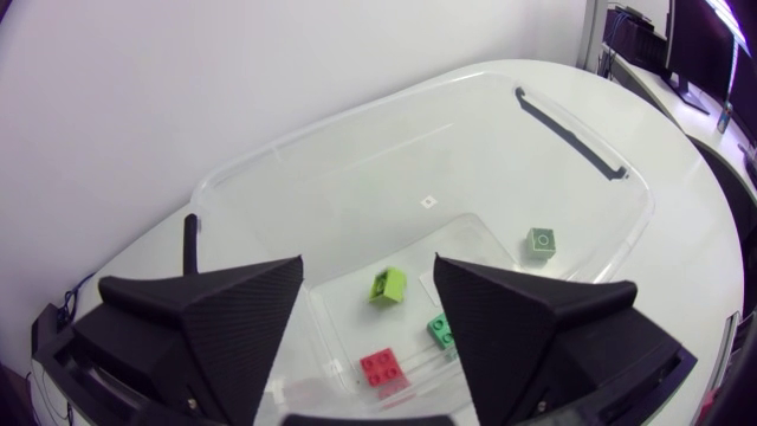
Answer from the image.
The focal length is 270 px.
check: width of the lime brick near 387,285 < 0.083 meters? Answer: yes
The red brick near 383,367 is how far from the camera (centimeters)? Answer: roughly 20.6 centimeters
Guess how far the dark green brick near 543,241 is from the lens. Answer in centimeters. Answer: roughly 26.0 centimeters
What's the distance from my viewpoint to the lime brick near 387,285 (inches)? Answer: roughly 9.7 inches
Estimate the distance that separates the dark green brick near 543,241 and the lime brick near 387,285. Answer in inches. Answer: roughly 7.4 inches
